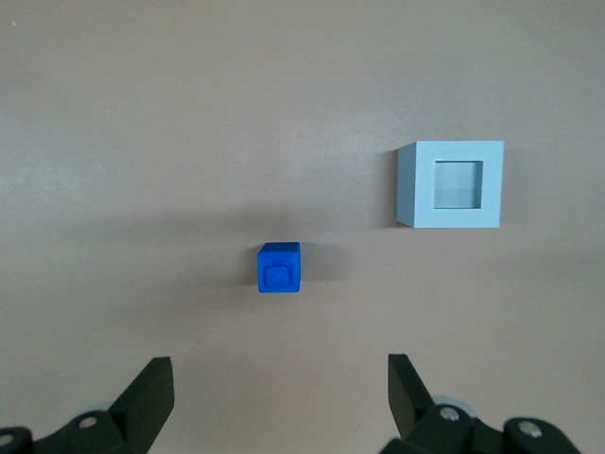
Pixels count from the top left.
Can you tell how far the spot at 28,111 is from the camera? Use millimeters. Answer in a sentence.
The spot at 28,111 sits about 448 millimetres away.
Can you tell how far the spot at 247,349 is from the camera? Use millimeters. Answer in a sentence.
The spot at 247,349 sits about 483 millimetres away.
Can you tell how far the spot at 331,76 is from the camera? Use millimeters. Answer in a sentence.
The spot at 331,76 sits about 443 millimetres away.
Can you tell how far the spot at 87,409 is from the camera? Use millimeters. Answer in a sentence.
The spot at 87,409 sits about 492 millimetres away.
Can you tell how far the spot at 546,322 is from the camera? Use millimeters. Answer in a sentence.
The spot at 546,322 sits about 478 millimetres away.
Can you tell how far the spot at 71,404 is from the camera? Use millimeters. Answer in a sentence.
The spot at 71,404 sits about 492 millimetres away.
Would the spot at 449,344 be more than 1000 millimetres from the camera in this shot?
no
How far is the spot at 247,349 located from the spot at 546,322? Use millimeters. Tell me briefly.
Roughly 399 millimetres.
